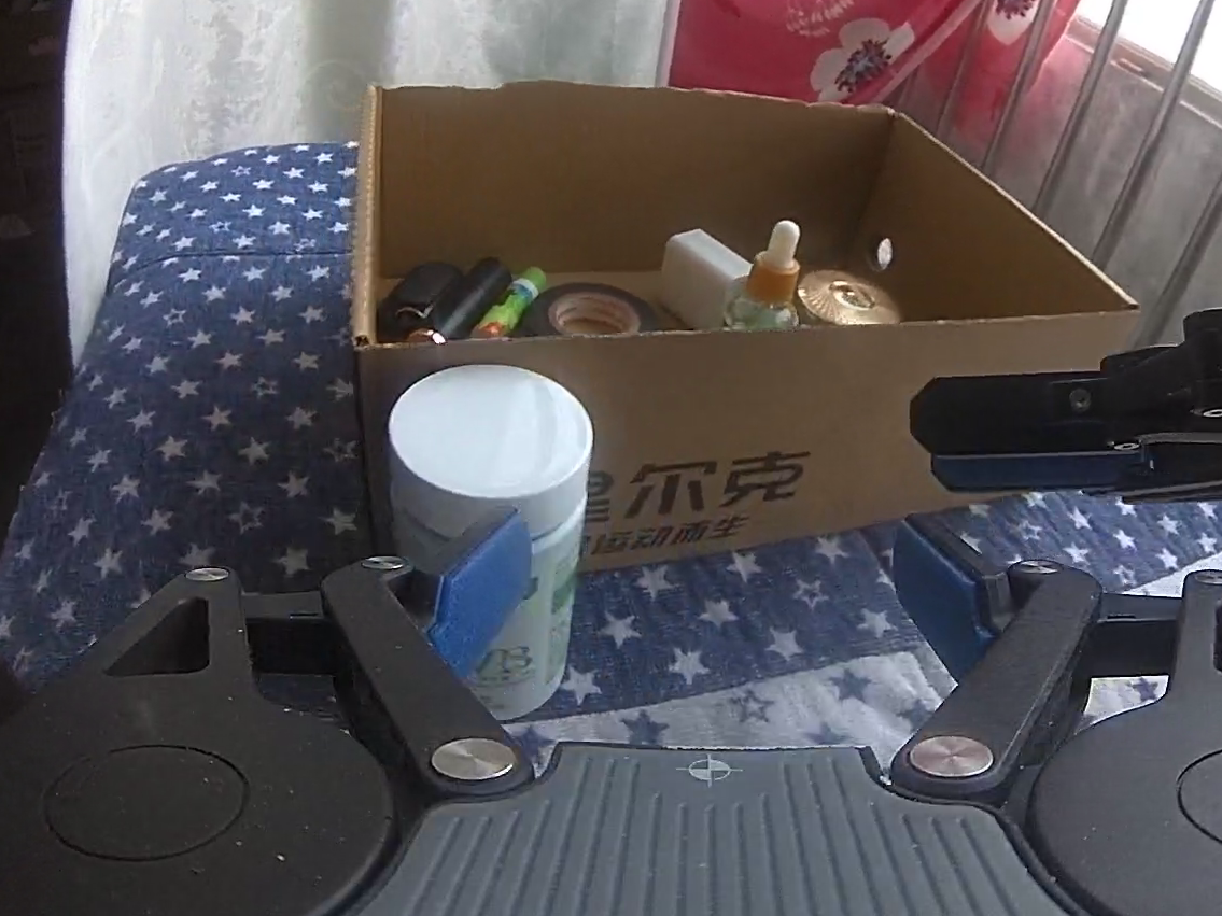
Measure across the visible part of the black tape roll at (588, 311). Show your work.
Actual size: about 6.6 cm
Edges: (528, 309), (654, 309)
Apparent size = 654 - 528 = 126 px
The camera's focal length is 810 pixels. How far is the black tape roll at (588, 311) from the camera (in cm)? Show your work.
Depth = focal length * actual size / apparent size = 810 * 6.6 / 126 = 42.4 cm
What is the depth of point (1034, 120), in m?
1.319
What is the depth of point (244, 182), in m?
0.467
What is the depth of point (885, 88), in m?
1.384
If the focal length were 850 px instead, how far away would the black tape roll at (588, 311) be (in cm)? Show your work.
Depth = focal length * actual size / apparent size = 850 * 6.6 / 126 = 44.5 cm
